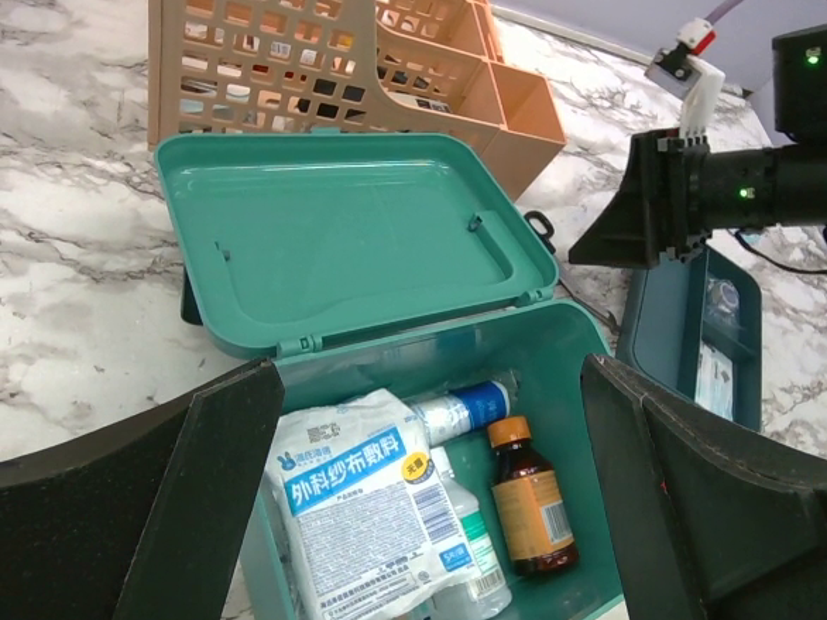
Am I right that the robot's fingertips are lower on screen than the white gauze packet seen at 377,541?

No.

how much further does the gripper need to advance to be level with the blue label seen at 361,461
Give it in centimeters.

Roughly 4 cm.

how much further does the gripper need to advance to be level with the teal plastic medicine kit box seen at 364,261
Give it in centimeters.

Roughly 15 cm.

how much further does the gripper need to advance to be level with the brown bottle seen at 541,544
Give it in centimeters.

Roughly 2 cm.

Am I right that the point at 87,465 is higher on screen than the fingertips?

No.

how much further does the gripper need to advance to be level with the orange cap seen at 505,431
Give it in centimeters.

Roughly 9 cm.

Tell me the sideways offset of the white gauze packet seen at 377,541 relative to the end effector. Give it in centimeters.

Should be 3 cm left.

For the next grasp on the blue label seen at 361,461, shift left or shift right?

Left for the blue label seen at 361,461.

